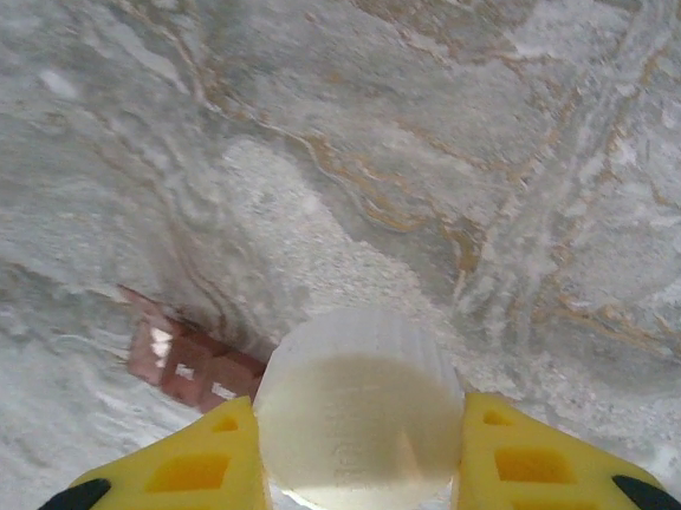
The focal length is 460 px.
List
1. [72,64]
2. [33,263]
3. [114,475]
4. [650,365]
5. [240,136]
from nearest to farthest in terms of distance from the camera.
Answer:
[114,475]
[650,365]
[240,136]
[72,64]
[33,263]

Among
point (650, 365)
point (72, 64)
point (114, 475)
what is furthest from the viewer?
point (72, 64)

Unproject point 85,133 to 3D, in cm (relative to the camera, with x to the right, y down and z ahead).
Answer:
(-17.3, -8.3, 31.6)

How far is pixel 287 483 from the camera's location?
75 mm

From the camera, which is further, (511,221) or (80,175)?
(80,175)

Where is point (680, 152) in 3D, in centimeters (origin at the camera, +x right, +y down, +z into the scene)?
(16.8, -5.1, 22.1)

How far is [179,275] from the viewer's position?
0.307m

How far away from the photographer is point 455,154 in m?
0.251

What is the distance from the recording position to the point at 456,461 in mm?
67

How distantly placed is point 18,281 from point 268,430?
0.346 m

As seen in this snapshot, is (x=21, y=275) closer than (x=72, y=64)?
No

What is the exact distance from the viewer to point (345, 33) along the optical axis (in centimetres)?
26.1

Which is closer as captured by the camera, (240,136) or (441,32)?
(441,32)

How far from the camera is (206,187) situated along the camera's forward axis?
295mm

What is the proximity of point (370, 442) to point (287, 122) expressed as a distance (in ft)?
0.747

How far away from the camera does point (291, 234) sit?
28.2 cm

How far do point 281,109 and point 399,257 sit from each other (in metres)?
0.113

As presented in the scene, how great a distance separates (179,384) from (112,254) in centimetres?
10.3

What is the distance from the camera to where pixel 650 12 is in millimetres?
219

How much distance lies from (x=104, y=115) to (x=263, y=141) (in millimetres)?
117

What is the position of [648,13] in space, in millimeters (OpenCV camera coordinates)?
(151, -119, 219)

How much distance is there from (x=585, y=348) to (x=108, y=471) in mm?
241

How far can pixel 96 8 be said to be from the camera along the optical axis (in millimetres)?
305
